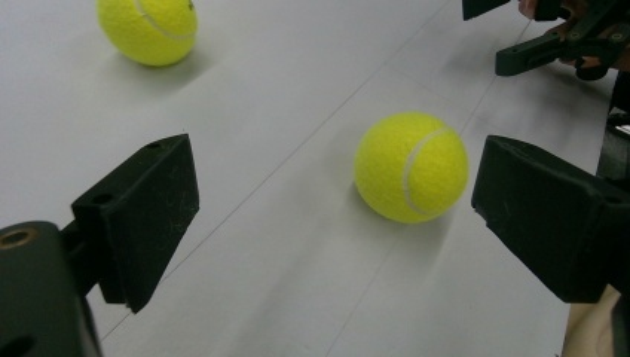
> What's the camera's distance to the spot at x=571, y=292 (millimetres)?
67 mm.
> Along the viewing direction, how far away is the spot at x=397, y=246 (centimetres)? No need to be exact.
The camera is 20 cm from the spot at x=397, y=246.
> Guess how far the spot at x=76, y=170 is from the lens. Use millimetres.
The depth is 200 mm.
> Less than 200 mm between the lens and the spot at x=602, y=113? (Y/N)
N
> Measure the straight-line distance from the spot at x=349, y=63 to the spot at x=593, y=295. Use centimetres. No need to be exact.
That's roughly 27 cm.
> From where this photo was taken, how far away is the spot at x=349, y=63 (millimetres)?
Roughly 298 mm from the viewpoint.
